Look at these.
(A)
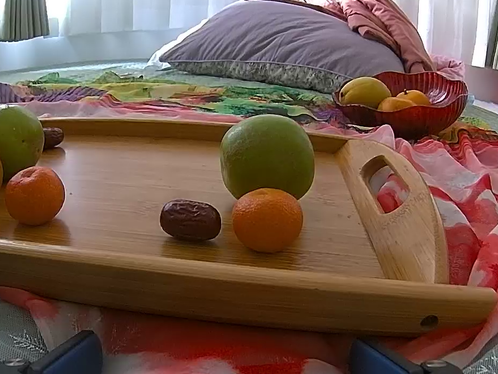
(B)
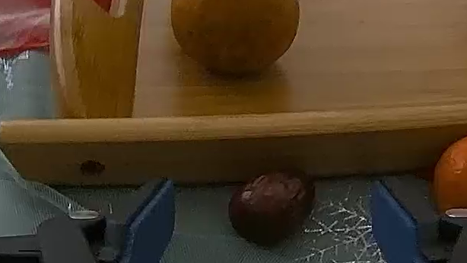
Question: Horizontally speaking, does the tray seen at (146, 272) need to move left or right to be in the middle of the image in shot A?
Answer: Right.

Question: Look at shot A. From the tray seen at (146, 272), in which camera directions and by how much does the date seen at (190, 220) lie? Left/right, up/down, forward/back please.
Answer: 1.3 cm to the right, 2.3 cm up, 4.7 cm forward.

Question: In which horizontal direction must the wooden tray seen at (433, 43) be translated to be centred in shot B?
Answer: Left.

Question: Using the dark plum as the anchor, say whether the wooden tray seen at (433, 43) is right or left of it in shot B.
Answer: Right.

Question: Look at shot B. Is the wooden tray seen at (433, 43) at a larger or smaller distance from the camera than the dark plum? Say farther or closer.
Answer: Farther.

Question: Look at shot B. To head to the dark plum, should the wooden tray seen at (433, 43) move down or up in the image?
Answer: Down.

